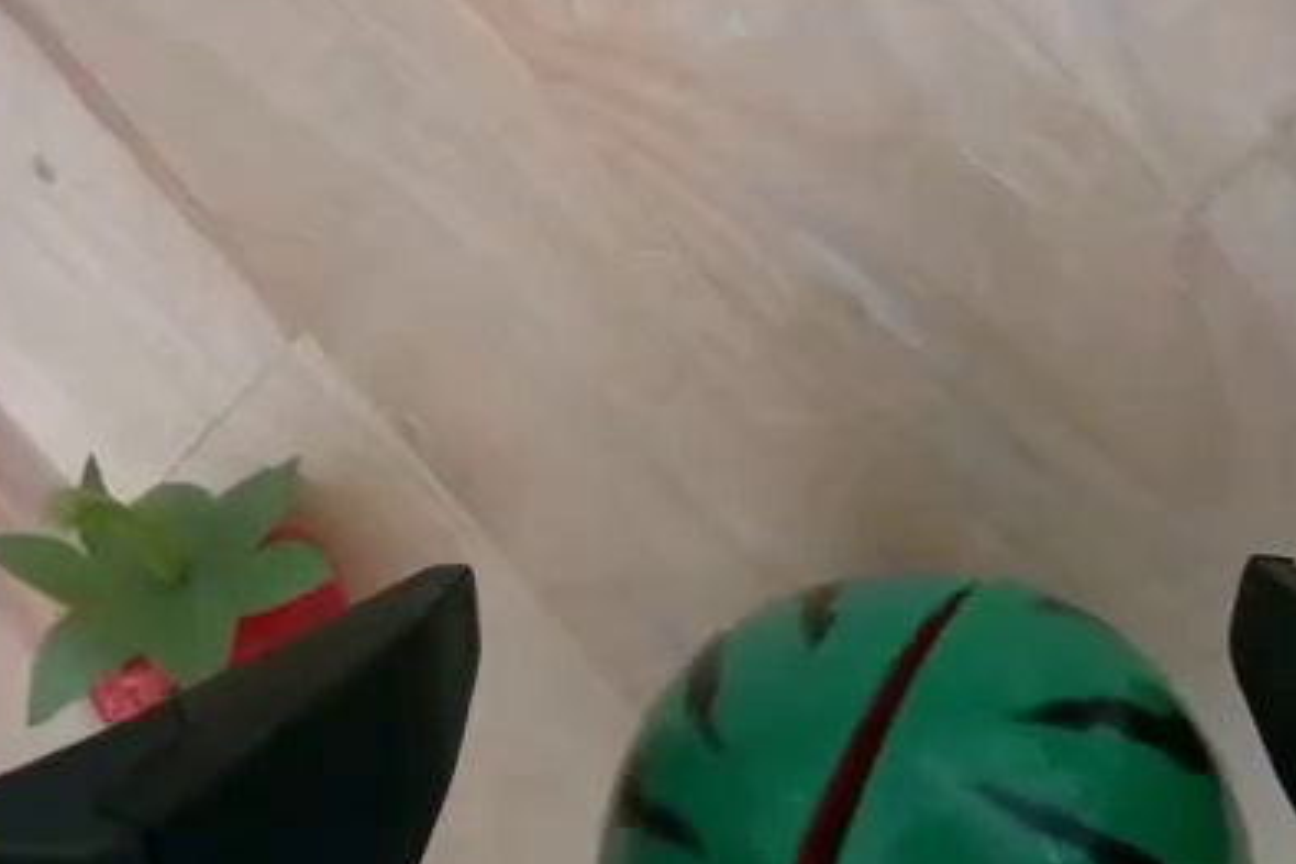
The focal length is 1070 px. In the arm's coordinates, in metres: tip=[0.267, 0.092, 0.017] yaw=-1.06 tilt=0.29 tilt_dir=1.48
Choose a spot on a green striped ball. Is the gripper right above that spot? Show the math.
Green striped ball: at (928, 796)
Spot straight below the gripper: (851, 607)
Gap right in the picture ≈ 0.010 m
Gap up in the picture ≈ -0.009 m
Picture right, in the arm's axes = (cos(yaw), sin(yaw)) = (cos(-1.06), sin(-1.06)) = (0.489, -0.872)
Picture up, in the arm's axes = (-sin(yaw), cos(yaw)) = (0.872, 0.489)
Move = gap right * picture right + gap up * picture up = 0.010 * (0.489, -0.872) + (-0.009) * (0.872, 0.489) = (-0.003, -0.013) m
Target = tip + move = (0.267, 0.092) + (-0.003, -0.013) = (0.264, 0.079) m
Length of the move = sqrt((-0.003)^2 + (-0.013)^2) = 0.013 m
Lined up (within 0.02 m)? 0.013 < 0.02, so yes
